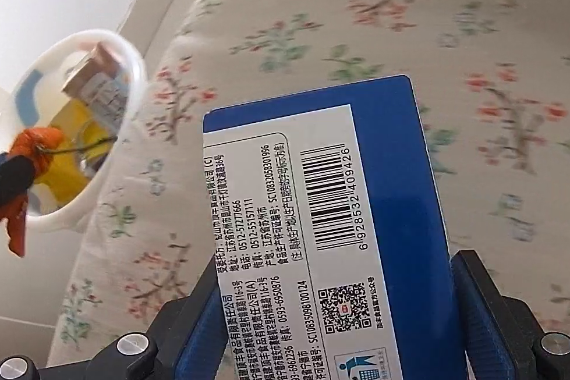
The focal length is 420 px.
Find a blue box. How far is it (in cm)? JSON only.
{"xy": [329, 253], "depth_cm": 9.5}
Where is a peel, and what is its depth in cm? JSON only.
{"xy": [33, 141], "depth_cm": 17.3}
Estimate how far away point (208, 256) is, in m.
0.213
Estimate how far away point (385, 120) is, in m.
0.103
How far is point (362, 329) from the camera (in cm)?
9.0
